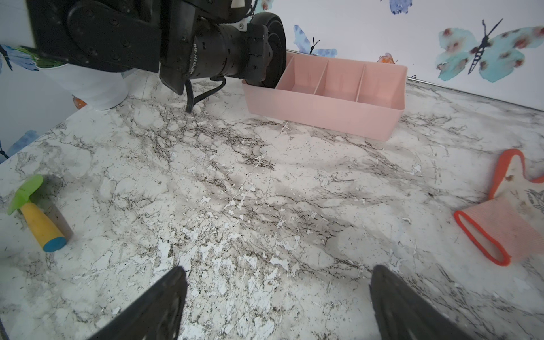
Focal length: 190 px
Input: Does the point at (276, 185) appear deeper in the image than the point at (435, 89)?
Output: No.
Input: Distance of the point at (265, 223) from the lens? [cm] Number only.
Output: 29.1
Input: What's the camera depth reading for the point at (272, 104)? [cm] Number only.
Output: 38.2
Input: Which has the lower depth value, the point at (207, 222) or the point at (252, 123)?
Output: point at (207, 222)
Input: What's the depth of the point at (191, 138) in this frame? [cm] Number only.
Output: 40.1
